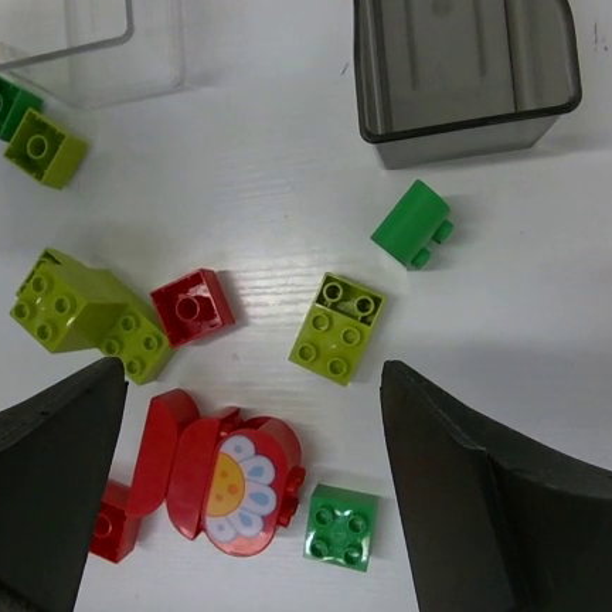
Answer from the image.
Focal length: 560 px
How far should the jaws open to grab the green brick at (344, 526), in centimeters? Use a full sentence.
The real-world width of the green brick at (344, 526) is close to 3.2 cm.
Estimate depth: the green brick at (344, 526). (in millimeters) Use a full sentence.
Relative to the camera, the green brick at (344, 526) sits at a depth of 266 mm.
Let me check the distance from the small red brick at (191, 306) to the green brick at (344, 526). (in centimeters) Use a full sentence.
The segment joining the small red brick at (191, 306) and the green brick at (344, 526) has a length of 13.3 cm.
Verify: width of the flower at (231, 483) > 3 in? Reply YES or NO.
NO
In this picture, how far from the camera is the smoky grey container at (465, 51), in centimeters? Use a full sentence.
Seen from the camera, the smoky grey container at (465, 51) lies at a depth of 26.8 cm.
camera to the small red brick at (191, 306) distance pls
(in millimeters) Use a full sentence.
The small red brick at (191, 306) sits 291 mm from the camera.
